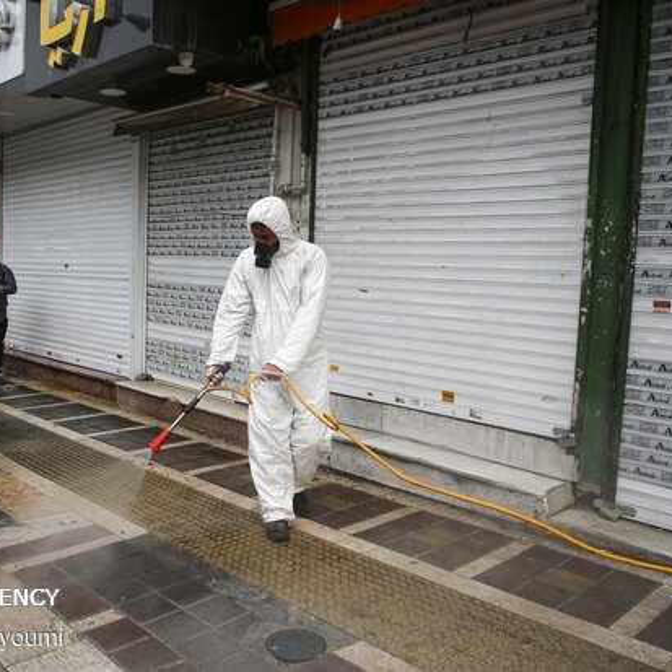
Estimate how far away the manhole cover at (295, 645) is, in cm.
299.8
